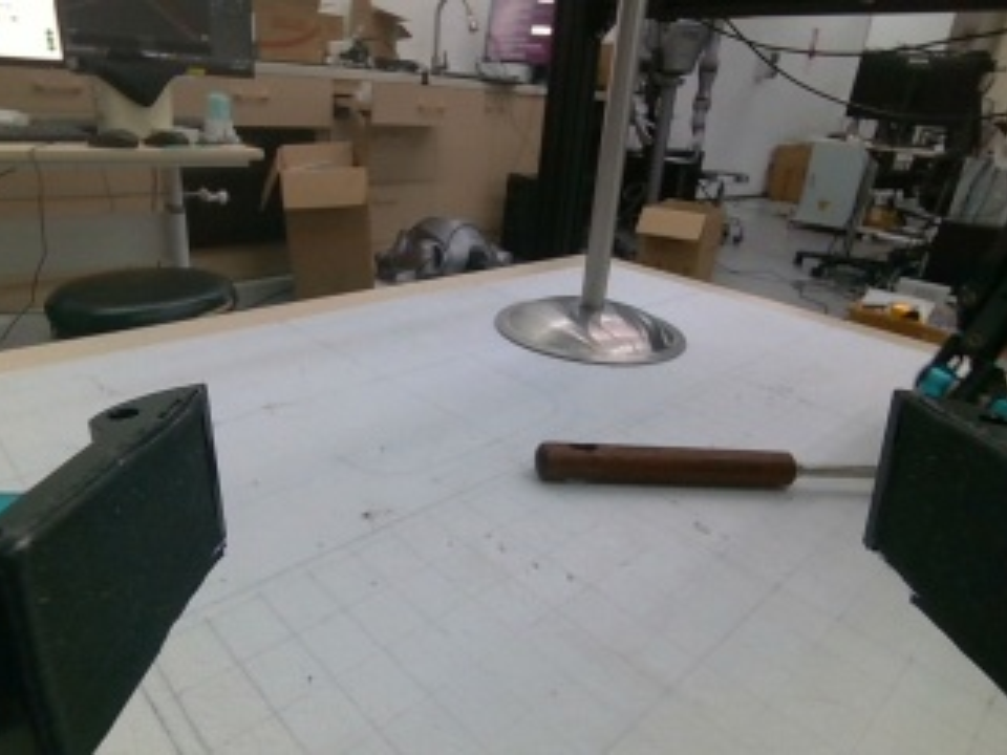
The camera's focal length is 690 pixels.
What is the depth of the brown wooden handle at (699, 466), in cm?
34.5
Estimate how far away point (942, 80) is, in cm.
335.5
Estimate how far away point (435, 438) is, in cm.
36.4
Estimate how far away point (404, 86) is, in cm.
289.9
